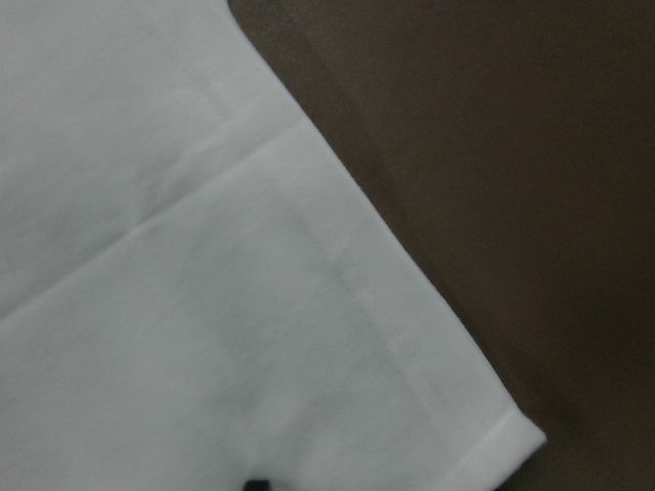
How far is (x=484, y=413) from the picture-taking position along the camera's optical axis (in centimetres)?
14.0

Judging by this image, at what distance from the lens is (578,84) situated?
15.3 cm

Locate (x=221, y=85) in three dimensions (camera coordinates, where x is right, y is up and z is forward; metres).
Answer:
(-0.033, 0.049, 0.145)

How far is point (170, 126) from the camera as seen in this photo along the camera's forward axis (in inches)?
5.65

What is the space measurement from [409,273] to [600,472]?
82 millimetres

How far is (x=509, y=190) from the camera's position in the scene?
149mm

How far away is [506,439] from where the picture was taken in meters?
0.140

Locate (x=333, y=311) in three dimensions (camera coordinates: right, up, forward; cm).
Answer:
(0.1, -2.0, 14.1)

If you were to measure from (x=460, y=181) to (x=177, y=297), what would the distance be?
93 millimetres

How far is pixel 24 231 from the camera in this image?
14.0 cm

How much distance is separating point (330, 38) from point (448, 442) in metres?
0.129

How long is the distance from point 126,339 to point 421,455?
93 millimetres

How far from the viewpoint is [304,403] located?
138mm

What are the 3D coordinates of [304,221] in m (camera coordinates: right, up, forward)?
(-0.007, 0.007, 0.143)

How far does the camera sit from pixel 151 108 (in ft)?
0.472

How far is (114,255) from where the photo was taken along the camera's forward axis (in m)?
0.140

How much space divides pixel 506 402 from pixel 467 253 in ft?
0.151

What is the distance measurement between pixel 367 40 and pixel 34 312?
0.430 ft
